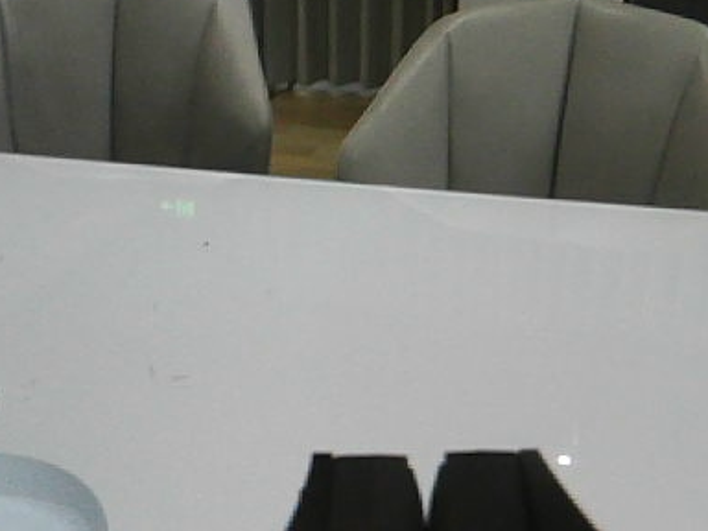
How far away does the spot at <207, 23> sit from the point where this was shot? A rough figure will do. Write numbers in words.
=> one hundred twenty centimetres
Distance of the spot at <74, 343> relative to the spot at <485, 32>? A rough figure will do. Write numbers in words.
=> sixty-two centimetres
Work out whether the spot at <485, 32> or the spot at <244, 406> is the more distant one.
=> the spot at <485, 32>
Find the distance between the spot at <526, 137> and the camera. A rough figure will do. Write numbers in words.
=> one hundred six centimetres
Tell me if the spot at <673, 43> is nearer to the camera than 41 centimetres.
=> no
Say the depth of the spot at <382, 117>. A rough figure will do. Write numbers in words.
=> one hundred three centimetres
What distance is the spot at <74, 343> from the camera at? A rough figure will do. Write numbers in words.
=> sixty-four centimetres
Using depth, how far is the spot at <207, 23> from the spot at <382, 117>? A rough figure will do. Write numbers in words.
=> thirty-one centimetres
